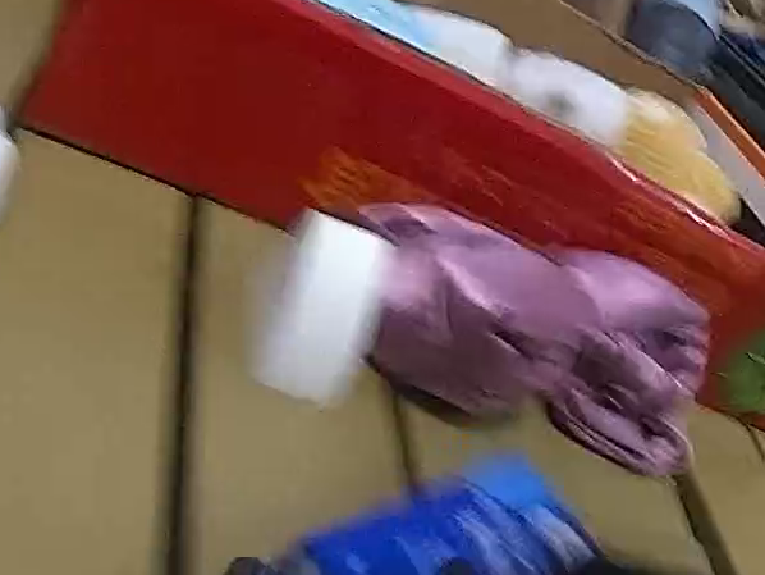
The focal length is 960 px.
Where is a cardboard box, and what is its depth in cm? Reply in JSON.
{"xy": [192, 72], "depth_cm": 24.7}
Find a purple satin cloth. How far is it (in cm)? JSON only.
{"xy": [490, 327], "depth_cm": 22.9}
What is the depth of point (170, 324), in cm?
22.6
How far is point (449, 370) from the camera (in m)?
0.237
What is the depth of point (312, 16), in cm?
23.9
